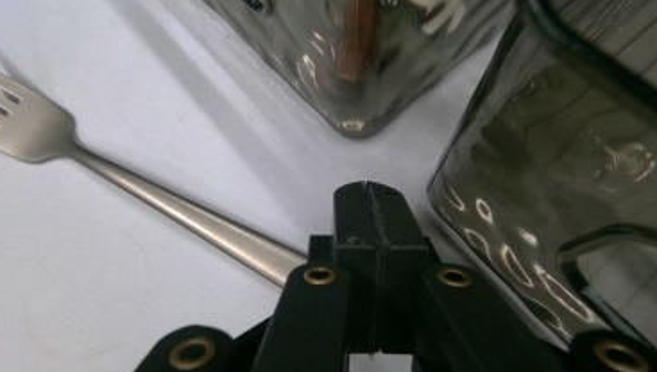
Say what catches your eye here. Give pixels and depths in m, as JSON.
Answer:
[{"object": "fork", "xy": [126, 179], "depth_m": 0.128}]

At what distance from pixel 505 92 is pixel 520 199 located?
0.026 meters

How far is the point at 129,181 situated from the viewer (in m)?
0.127

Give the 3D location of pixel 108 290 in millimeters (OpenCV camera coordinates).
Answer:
(-66, 31, 115)

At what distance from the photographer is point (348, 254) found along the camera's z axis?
2.88 inches

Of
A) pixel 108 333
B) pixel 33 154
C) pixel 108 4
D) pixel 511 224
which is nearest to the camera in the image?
pixel 511 224

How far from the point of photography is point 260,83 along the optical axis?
0.138 meters

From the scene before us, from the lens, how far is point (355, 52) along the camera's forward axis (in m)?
0.092

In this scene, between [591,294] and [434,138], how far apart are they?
63 millimetres

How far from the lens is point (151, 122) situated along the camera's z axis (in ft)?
0.445

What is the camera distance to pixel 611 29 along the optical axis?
135mm

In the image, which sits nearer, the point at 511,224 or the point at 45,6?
the point at 511,224

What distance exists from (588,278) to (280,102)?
10.1cm

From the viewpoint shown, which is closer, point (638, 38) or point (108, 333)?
point (108, 333)

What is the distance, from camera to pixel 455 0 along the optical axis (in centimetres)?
9.7

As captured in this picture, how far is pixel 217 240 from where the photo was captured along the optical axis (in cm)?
11.9

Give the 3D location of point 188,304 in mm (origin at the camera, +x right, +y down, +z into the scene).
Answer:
(-40, 34, 112)

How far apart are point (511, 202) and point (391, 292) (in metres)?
0.032
